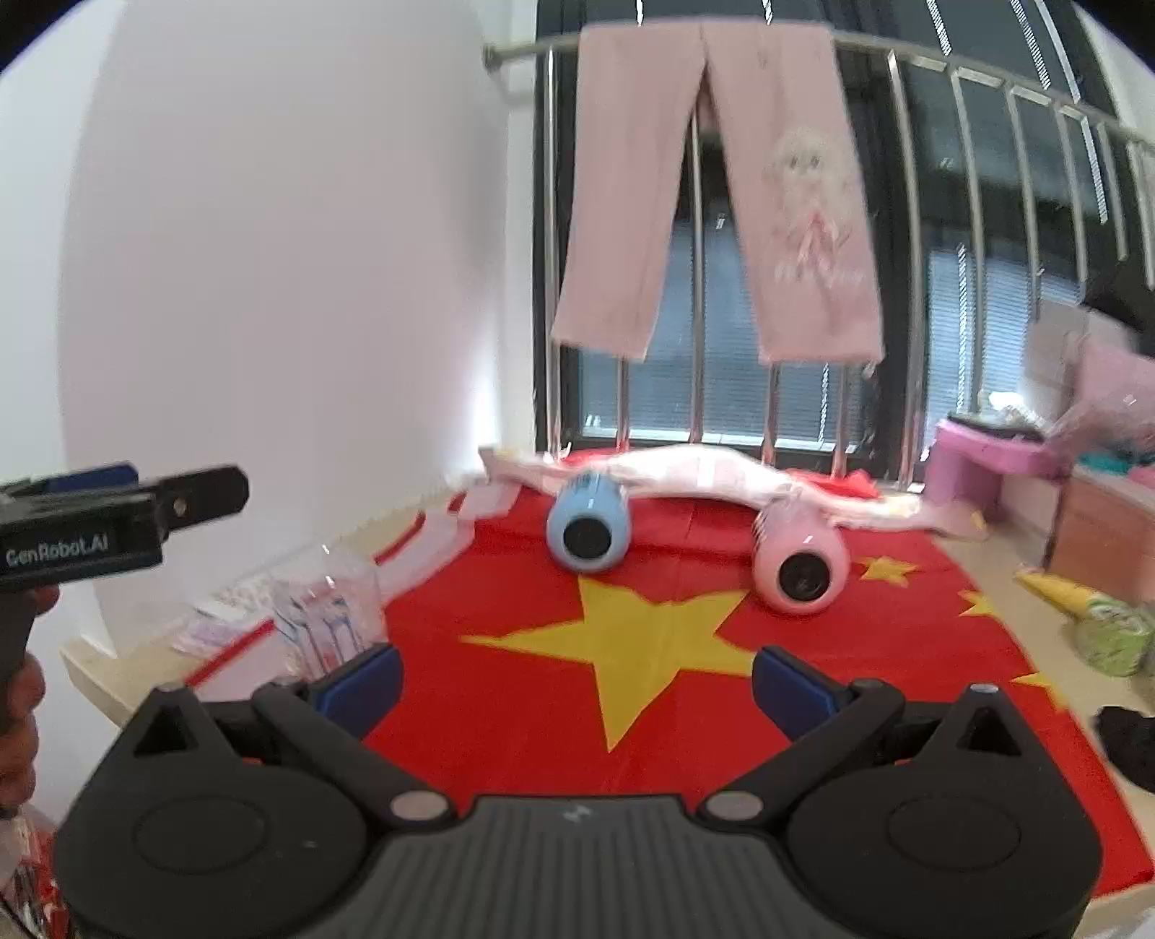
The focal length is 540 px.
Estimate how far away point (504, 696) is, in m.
0.315
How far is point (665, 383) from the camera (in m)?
0.933
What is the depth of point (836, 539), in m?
0.394
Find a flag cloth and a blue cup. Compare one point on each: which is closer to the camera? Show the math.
Flag cloth: at (547, 680), depth ≈ 33.4 cm
Blue cup: at (587, 526), depth ≈ 48.9 cm
Compare the depths: 33.4 < 48.9
Closer: flag cloth
